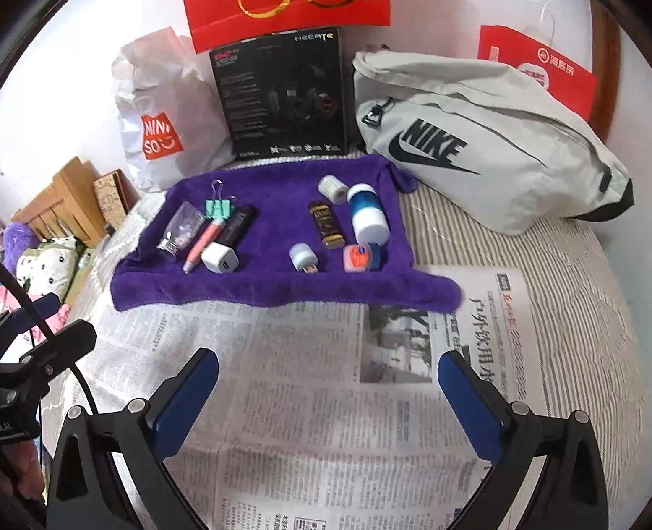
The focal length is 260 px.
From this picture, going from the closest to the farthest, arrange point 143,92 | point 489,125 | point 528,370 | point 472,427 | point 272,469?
point 472,427
point 272,469
point 528,370
point 489,125
point 143,92

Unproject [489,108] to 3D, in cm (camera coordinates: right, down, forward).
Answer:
(19.3, -19.1, 22.1)

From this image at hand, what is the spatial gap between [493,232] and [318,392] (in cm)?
28.6

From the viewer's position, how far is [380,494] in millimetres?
126

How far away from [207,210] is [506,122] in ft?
1.32

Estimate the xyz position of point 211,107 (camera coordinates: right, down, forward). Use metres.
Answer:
(-0.202, -0.280, 0.361)

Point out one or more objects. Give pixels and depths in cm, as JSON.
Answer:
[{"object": "purple towel", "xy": [280, 289], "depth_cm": 22.8}, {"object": "blue-and-white bottle", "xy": [367, 213], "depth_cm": 26.0}, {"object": "white charger cube", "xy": [220, 257], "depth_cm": 25.3}]

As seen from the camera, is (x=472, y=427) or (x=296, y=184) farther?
(x=296, y=184)

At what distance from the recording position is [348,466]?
0.14 metres

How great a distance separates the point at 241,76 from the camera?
1.054 feet

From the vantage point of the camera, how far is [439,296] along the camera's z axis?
21.2 cm

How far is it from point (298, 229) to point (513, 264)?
26.4cm

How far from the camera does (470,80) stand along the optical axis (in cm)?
23.6

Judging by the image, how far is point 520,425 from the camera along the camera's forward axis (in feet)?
0.16

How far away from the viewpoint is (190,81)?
305 mm

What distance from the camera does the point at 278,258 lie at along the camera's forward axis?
0.28 m

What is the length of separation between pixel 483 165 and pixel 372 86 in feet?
0.66

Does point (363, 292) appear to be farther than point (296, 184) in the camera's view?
No
